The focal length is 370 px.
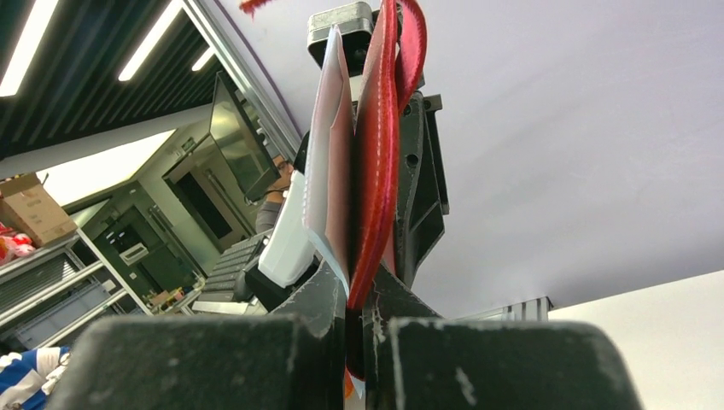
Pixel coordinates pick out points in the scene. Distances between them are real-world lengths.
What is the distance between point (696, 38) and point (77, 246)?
12.881 feet

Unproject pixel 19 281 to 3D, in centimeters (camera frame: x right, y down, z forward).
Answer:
(-258.3, 56.8, 277.5)

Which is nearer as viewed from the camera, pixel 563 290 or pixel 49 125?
pixel 563 290

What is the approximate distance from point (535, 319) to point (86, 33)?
3.096 meters

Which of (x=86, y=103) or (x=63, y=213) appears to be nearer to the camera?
(x=63, y=213)

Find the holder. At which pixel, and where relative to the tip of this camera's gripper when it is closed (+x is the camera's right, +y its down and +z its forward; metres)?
[380, 172], offset (0.006, -0.025, -0.062)

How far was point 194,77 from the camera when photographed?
409.0cm

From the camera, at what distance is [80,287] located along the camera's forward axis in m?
3.002

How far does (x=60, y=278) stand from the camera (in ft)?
9.784

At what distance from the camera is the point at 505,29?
1.823 feet

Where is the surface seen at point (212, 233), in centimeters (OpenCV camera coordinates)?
(-196.5, 36.0, 488.9)

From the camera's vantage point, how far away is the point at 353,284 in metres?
0.091

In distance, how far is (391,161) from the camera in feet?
0.289

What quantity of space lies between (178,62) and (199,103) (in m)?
1.177

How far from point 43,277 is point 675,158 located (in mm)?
3845

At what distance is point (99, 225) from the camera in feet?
14.254

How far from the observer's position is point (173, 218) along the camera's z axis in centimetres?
473.4

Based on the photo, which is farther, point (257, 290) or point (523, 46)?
point (523, 46)
